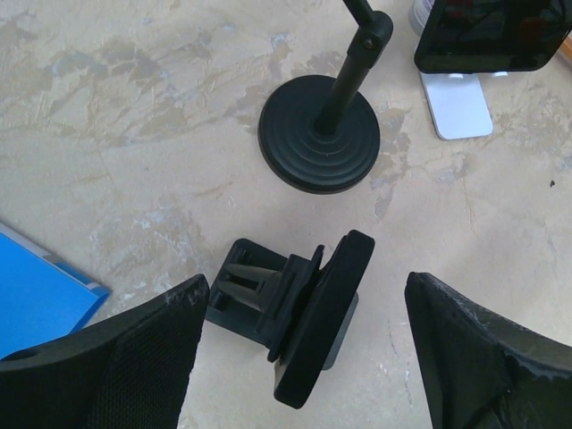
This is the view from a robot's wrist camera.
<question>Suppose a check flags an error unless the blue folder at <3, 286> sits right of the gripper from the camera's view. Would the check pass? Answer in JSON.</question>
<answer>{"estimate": "no"}</answer>
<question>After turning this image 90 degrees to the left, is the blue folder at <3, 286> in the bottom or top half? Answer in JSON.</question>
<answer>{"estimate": "bottom"}</answer>
